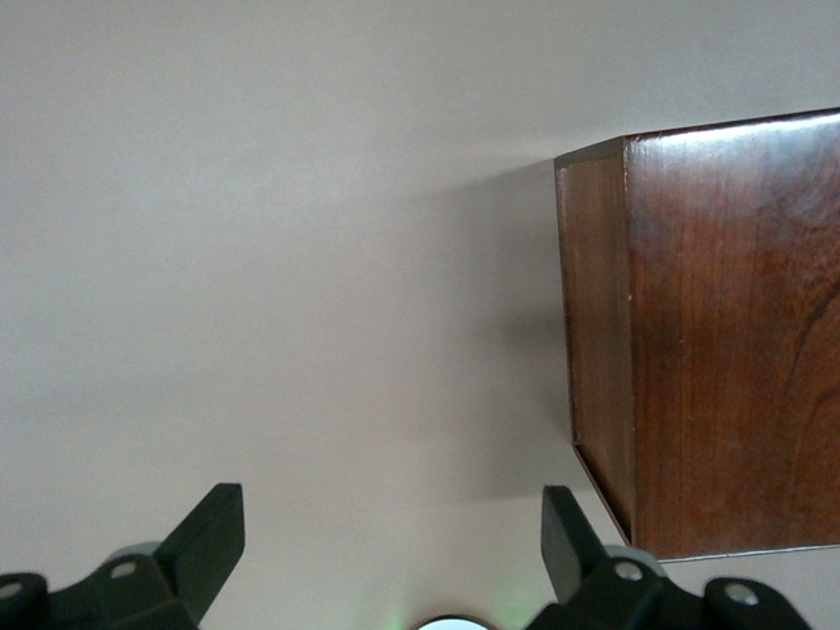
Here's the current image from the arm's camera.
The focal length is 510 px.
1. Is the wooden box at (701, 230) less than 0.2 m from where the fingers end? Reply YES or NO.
NO
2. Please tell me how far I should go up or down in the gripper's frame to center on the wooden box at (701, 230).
up 0.109 m
